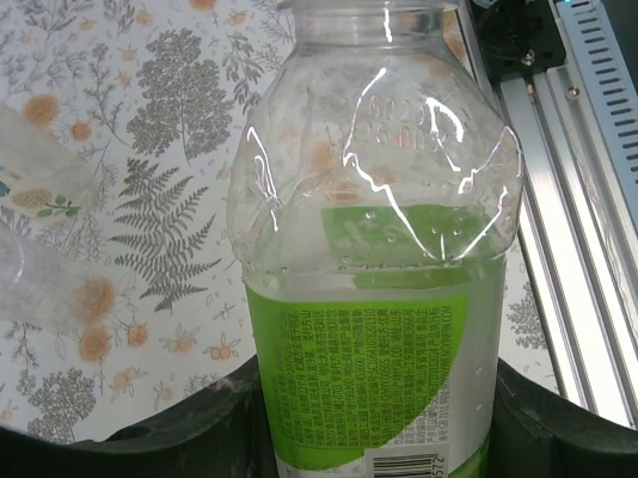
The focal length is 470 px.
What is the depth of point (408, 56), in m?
0.09
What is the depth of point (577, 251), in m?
0.38
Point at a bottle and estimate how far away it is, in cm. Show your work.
Position in the image: (378, 172)
Opposite edges: (246, 286), (503, 286)
Size in pixels = 503 − 246 = 257 px
Real size ≈ 4.9 cm
Depth = focal length × real size ÷ size in pixels = 470 × 4.9 ÷ 257 = 9.0 cm
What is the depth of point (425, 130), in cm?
8.5
